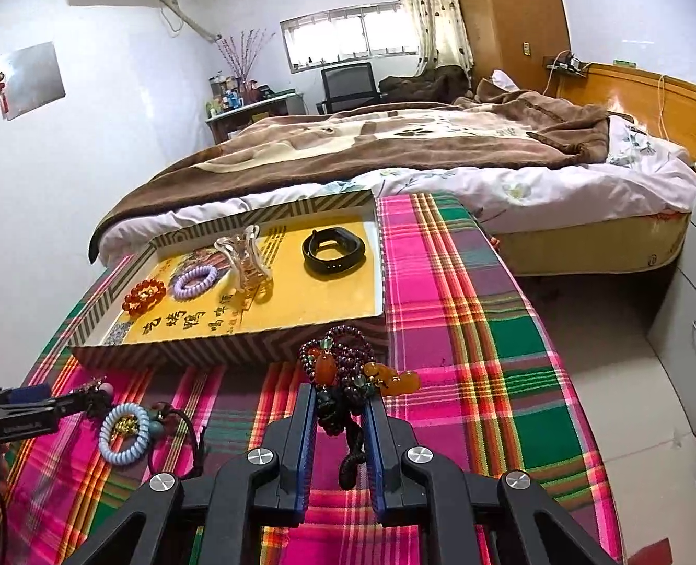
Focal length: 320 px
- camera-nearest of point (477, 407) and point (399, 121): Point (477, 407)
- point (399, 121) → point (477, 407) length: 1.35 m
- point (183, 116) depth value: 2.00 m
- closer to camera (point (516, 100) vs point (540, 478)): Point (540, 478)
